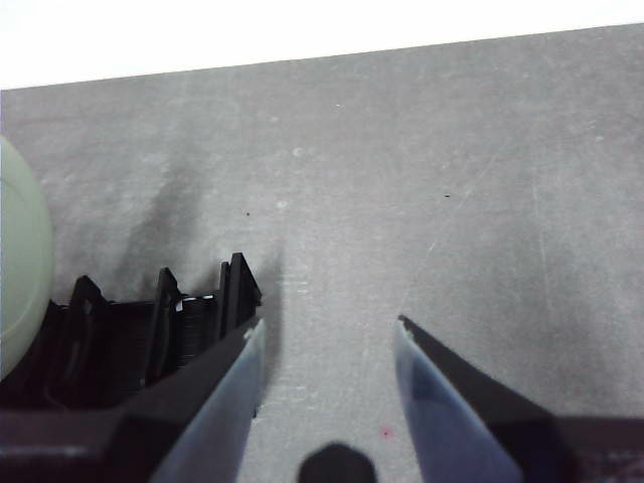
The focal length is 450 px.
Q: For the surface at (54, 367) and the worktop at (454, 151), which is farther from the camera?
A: the worktop at (454, 151)
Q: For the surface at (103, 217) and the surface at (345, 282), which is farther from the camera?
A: the surface at (103, 217)
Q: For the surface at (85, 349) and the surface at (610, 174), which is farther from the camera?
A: the surface at (610, 174)
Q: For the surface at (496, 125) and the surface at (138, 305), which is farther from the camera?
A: the surface at (496, 125)
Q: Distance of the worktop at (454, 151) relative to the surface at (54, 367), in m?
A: 0.449 m
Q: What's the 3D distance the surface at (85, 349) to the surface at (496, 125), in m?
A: 0.502 m
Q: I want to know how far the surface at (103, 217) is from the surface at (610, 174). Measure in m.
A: 0.567 m
